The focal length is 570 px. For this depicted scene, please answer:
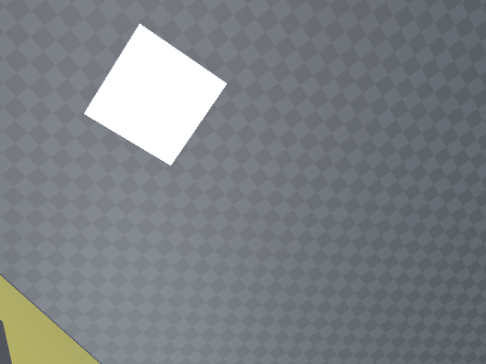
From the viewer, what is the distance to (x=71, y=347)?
3.711 ft

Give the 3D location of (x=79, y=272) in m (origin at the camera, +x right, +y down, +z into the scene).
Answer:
(-0.109, 0.061, 0.371)

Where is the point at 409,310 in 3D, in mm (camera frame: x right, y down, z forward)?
(128, 99, 441)

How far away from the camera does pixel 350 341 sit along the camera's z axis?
1.445ft

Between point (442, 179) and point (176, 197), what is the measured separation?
0.186 meters

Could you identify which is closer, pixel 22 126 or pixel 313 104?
pixel 22 126

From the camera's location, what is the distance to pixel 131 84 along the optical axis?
1.079 ft

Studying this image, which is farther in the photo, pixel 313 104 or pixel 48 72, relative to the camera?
pixel 313 104

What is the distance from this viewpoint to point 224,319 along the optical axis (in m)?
0.409

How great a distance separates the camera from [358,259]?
0.413 metres

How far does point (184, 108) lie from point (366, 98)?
0.385 feet

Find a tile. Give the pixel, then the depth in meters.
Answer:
(154, 95), 0.334 meters

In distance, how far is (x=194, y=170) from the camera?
0.362 meters

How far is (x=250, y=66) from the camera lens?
345mm

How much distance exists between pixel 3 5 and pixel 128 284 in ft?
0.624

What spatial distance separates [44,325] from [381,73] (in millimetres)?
937

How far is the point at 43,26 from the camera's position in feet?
1.024
